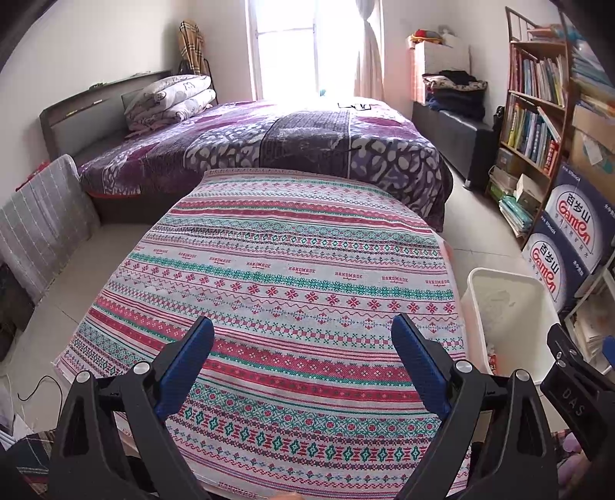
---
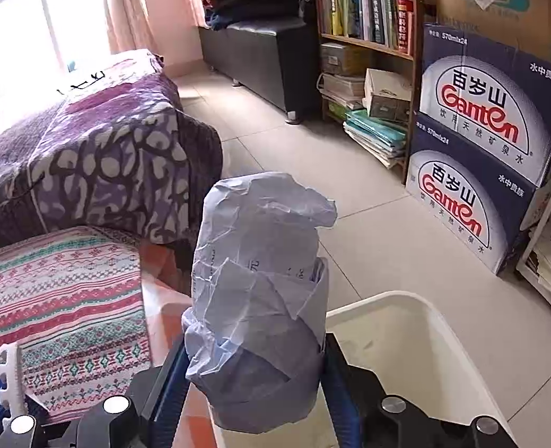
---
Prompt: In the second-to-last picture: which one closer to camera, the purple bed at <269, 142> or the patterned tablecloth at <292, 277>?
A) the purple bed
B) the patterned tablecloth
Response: B) the patterned tablecloth

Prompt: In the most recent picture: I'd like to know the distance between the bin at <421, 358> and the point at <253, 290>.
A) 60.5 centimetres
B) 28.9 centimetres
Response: B) 28.9 centimetres

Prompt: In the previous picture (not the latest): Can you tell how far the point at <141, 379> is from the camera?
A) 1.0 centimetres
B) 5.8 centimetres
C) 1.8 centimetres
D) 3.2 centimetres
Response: B) 5.8 centimetres

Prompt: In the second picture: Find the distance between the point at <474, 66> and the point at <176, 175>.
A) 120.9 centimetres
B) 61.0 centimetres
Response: B) 61.0 centimetres

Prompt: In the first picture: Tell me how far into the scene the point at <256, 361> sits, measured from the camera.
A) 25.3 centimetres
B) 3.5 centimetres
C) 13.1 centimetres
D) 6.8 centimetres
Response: A) 25.3 centimetres

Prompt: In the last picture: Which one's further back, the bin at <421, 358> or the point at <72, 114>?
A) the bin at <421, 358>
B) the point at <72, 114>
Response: B) the point at <72, 114>

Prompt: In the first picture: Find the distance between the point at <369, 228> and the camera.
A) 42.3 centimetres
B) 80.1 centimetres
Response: A) 42.3 centimetres

